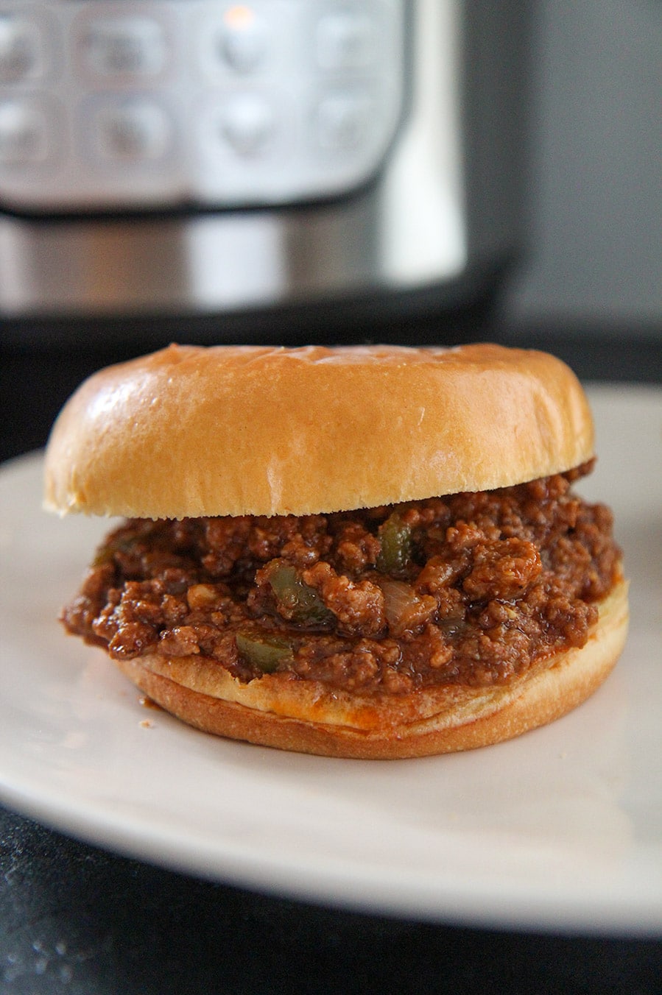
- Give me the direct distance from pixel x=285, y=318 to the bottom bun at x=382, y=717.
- Roughly 18.3 cm.
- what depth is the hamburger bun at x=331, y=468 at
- Roughly 29.2 cm from the viewpoint.
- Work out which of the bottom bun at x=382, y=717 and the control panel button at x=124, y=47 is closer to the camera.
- The bottom bun is nearer.
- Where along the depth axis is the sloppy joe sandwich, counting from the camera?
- Estimated at 30.5 cm.
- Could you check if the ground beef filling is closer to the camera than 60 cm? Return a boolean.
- True
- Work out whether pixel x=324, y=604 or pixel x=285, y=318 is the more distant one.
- That's pixel x=285, y=318.
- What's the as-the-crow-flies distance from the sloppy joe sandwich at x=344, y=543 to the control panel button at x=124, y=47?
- I get 17.5 cm.
